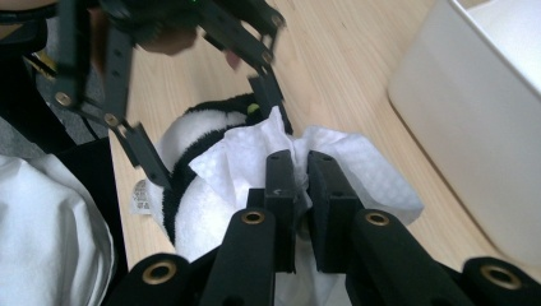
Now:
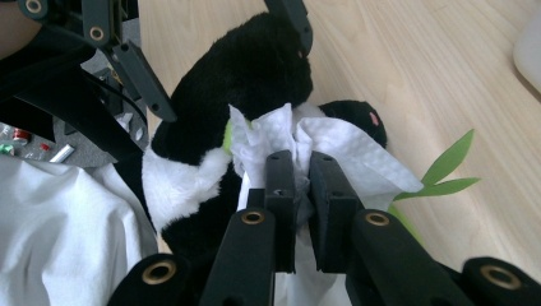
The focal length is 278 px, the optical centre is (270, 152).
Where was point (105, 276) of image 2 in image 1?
[59, 261]
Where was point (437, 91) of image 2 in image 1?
[343, 109]
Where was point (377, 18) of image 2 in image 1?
[304, 50]
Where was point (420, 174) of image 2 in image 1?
hidden
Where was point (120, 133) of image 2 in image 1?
[54, 126]
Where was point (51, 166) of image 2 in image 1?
out of view
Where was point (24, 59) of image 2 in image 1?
out of view
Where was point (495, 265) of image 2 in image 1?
on the gripper
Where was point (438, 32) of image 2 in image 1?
[345, 66]
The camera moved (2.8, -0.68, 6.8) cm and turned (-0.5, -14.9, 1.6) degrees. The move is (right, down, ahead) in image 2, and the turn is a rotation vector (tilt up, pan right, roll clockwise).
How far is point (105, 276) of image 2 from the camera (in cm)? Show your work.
In image 1: (59, 261)
Lens distortion: small
Corrected for the turn = (59, 261) rotated by (0.5, 14.9, -1.6) degrees = (159, 248)
Parallax in x = 159 - 105 = 54 px
Pixels from centre = 159 - 270 = -111 px
Depth = (focal length * move right - pixels from centre * move ahead) / parallax = (278 * 2.8 - (-111) * 6.8) / 54 = (778.4 - (-754.8)) / 54 = 1533.2 / 54 = 28.4 cm
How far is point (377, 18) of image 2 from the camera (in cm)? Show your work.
In image 1: (304, 50)
Lens distortion: small
Corrected for the turn = (304, 50) rotated by (0.5, 14.9, -1.6) degrees = (379, 38)
Parallax in y = 38 - 18 = 20 px
Pixels from centre = 38 - 152 = -114 px
Depth = (focal length * move down - pixels from centre * move ahead) / parallax = (278 * (-0.68) - (-114) * 6.8) / 20 = (-189.04 - (-775.2)) / 20 = 586.16 / 20 = 29.3 cm
